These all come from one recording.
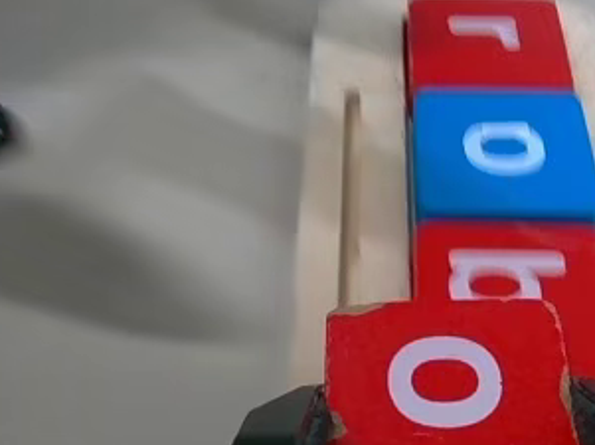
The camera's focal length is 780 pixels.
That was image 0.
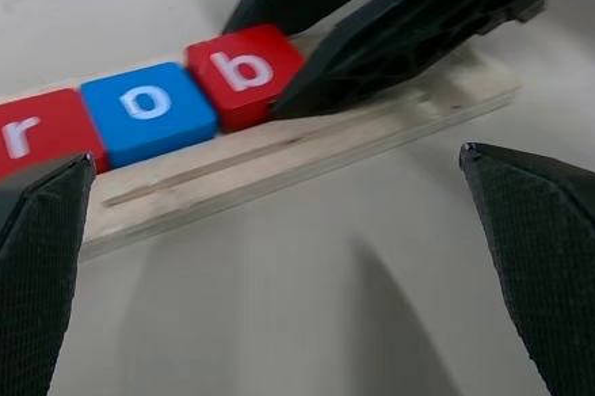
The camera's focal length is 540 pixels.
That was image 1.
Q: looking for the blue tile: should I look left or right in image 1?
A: Left
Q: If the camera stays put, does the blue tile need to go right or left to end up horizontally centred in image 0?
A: Left
